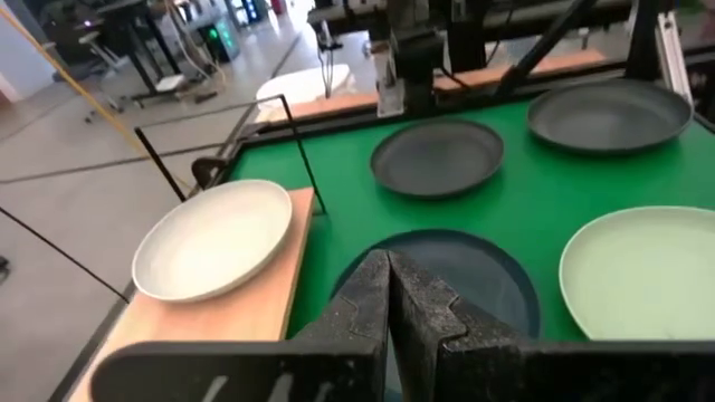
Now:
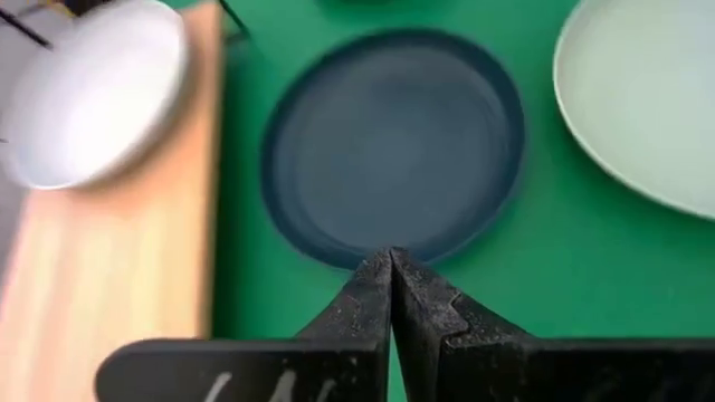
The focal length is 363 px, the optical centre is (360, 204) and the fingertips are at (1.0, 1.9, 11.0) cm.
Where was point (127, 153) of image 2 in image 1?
[224, 283]
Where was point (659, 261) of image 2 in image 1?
out of view
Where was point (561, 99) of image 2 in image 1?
[564, 290]
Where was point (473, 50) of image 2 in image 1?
[502, 253]
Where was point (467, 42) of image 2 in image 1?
[498, 247]
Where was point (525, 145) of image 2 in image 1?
[540, 328]
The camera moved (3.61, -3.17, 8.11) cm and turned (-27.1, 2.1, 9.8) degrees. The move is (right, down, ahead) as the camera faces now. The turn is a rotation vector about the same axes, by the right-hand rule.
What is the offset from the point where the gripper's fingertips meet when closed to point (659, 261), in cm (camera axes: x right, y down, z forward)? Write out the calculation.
In image 1: out of view, so can't triangulate
Depth by eye ≈ 19.5 cm
Right of the camera ≈ 16.3 cm
Down from the camera ≈ 3.1 cm
Offset = (right, down, depth) − fingertips = (16.3, 3.1, 19.5) − (1.0, 1.9, 11.0) = (15.3, 1.2, 8.5) cm
Between the fingers? no
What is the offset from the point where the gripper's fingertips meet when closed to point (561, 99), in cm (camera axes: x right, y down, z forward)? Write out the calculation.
In image 1: (564, 290)
Lens distortion: small, but the parallax is too slight for a reliable depth
Depth by eye ≈ 22.9 cm
Right of the camera = (x − centre x) × depth / focal length = (561 − 360) × 22.9 / 363 = 12.7 cm
Down from the camera = (y − centre y) × depth / focal length = (99 − 204) × 22.9 / 363 = -6.6 cm
Offset = (right, down, depth) − fingertips = (12.7, -6.6, 22.9) − (1.0, 1.9, 11.0) = (11.7, -8.5, 11.9) cm
Between the fingers? no
